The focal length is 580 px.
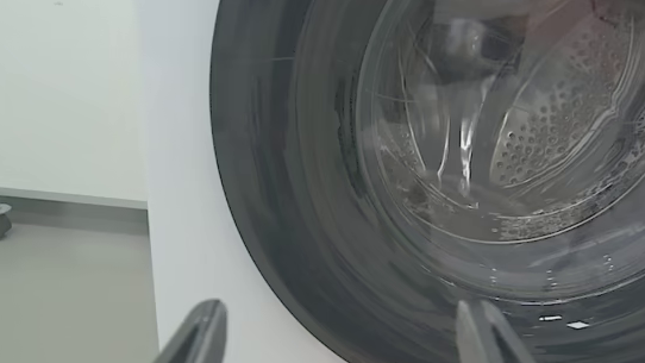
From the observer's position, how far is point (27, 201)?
4.375 feet

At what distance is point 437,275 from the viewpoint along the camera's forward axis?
46.8 centimetres

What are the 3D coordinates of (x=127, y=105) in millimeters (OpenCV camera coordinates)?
(-370, -140, 1173)

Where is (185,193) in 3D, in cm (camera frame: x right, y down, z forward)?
(-10.6, 1.1, 46.2)

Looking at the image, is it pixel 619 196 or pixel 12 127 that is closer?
pixel 619 196

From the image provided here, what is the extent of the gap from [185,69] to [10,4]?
0.863 meters

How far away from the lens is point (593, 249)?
0.487 meters

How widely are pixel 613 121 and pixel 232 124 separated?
11.68 inches

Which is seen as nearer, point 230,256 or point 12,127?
point 230,256

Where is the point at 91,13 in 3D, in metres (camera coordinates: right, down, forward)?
(-0.412, -0.294, 1.124)

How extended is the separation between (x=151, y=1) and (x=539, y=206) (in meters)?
0.336

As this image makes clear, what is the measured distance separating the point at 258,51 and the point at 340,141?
0.085m

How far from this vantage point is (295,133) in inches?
16.82

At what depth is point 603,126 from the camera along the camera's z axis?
1.551ft

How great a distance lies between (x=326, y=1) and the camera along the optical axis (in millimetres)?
396

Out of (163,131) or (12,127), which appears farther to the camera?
(12,127)

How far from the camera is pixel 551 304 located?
472mm

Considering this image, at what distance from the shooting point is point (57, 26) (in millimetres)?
1135

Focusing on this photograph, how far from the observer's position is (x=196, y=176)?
1.500ft

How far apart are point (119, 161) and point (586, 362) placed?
101.5 cm

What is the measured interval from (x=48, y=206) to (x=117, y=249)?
21.6 centimetres
